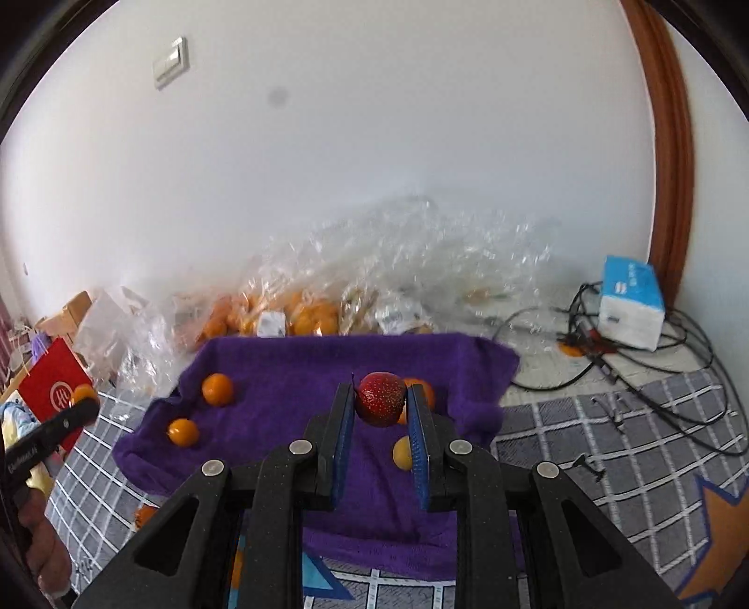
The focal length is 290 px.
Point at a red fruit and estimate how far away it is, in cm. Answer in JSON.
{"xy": [380, 398], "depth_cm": 11.4}
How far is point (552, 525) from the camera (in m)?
0.045
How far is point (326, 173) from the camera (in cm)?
36.9
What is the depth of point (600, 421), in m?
0.188
